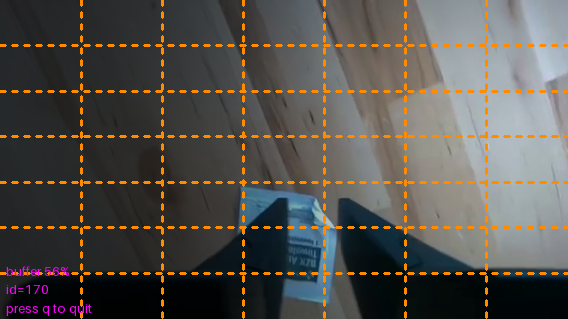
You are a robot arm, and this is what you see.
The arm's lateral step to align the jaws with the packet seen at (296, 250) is 0.3 inches left.
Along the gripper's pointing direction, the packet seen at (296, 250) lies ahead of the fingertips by 1.0 inches.
